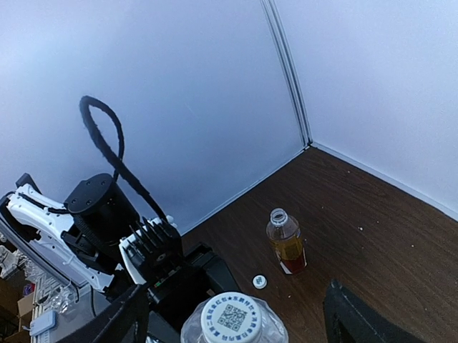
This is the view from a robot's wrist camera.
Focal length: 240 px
<question>40 millimeters of clearance, enough for the bottle at column 283, row 230?</question>
<answer>No</answer>
<question>From the camera's point of view, which is nearer: the bottle at column 283, row 230 or the white cap at column 231, row 314? Reply in plain English.</question>
<answer>The white cap is closer to the camera.</answer>
<question>What distance separates the white cap at column 231, row 314 from the bottle at column 283, row 230? Reply in plain English.</question>
<answer>Straight line: 346 millimeters.</answer>
